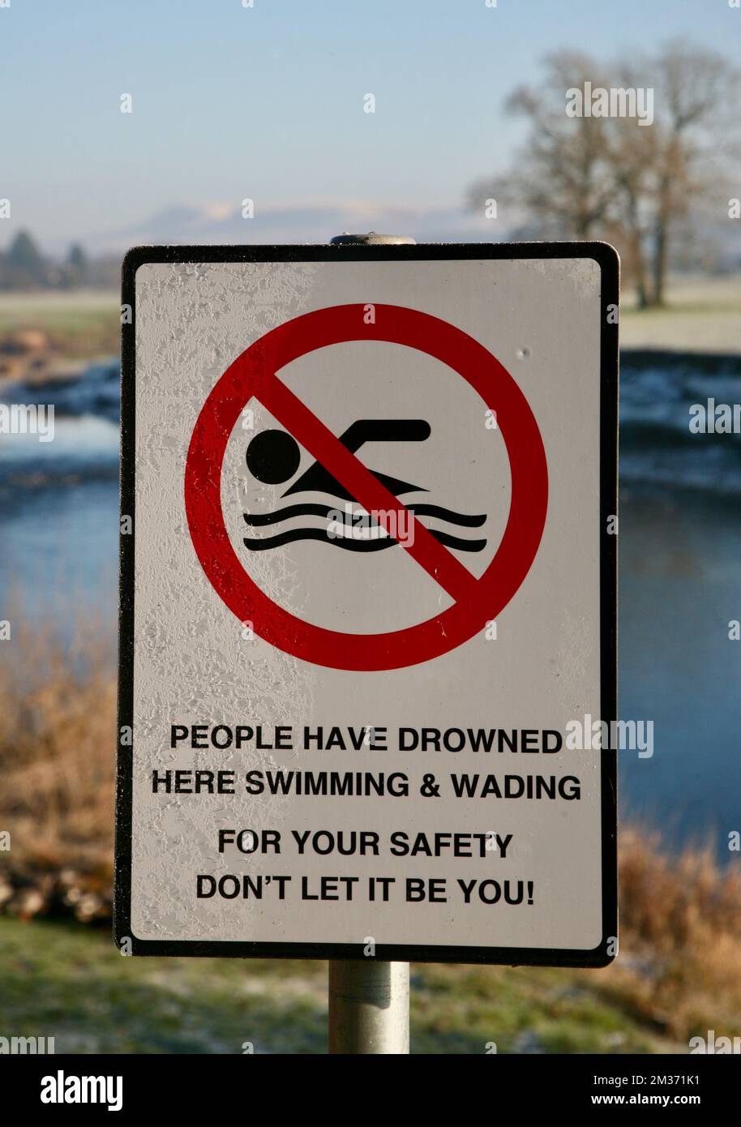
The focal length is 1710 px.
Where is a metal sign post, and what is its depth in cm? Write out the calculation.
Position in the image: (368, 980)
Opposite edges: (368, 1048), (374, 231)
Size in pixels = sqrt((374 - 368)^2 + (1048 - 231)^2) = 817 px
True size ≈ 65.0 cm
Depth = focal length * true size / size in pixels = 1710 * 65.0 / 817 = 136.0 cm
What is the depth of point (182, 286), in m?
1.373
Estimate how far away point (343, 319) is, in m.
1.360
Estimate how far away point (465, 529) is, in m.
1.336
